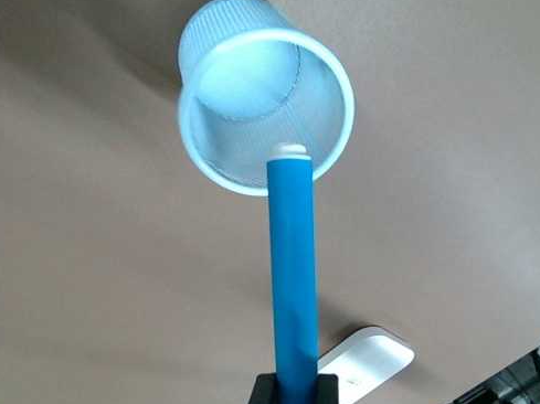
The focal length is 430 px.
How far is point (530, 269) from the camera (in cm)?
56.0
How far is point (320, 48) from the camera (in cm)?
19.7
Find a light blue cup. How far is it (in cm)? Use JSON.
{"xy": [264, 87], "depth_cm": 29.6}
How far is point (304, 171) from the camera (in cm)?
14.0
